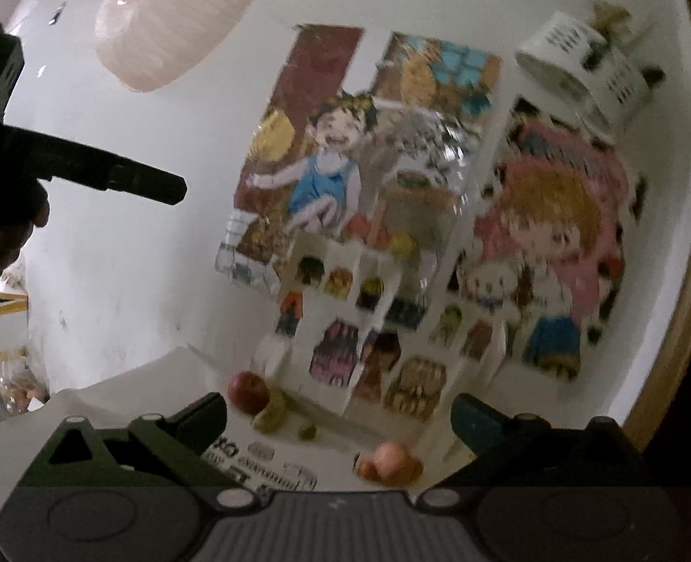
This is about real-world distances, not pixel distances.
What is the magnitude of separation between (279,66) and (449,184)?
1.287 feet

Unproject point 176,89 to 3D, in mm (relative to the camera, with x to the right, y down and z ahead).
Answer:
(-387, -456, 660)

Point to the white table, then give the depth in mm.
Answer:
(145, 389), 483 mm

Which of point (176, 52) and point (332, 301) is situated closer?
point (332, 301)

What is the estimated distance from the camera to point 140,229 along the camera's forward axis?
2.309 ft

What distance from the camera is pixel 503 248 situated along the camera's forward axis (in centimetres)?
47.5

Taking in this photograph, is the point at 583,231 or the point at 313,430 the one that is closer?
the point at 583,231

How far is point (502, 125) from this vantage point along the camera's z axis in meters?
0.459

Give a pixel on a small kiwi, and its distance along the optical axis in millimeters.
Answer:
[307,430], 520 millimeters

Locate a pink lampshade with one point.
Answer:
(169, 30)

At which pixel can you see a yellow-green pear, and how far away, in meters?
[272, 412], 0.520 meters

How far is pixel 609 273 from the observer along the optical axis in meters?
0.420

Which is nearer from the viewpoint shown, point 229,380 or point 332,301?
point 332,301

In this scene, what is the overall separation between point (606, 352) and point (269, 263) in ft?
1.908

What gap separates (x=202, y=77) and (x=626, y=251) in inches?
34.25

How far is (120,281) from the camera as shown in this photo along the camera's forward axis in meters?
0.738

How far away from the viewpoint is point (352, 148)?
0.537 m

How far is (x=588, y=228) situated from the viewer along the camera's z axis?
42.8cm

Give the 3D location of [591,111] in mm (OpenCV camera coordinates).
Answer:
(364, -262, 379)

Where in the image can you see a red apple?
(249, 391)

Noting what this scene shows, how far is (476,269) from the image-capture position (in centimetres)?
49.0

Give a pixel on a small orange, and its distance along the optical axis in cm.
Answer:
(367,468), 46.1 cm

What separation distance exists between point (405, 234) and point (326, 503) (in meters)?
0.491
